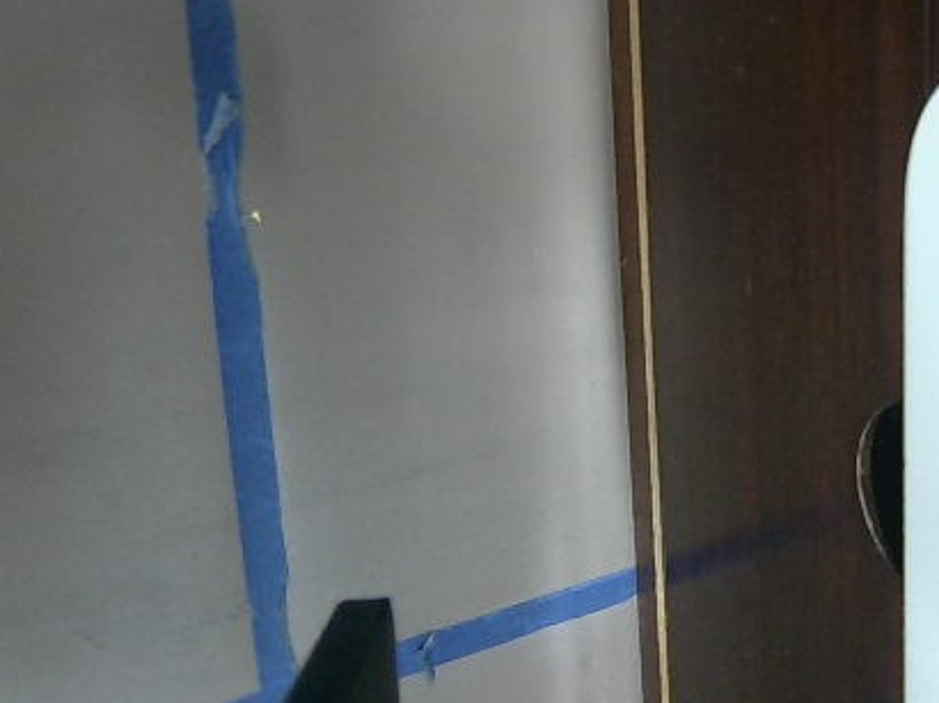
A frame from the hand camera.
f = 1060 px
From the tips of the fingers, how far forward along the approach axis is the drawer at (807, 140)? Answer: 0.07 m
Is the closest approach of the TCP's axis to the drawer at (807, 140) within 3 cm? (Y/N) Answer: N
